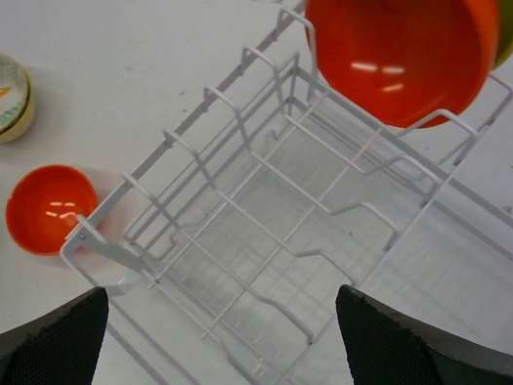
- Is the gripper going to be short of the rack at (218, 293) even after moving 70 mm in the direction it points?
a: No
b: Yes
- b
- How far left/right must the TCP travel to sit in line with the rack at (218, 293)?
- 8 mm left.
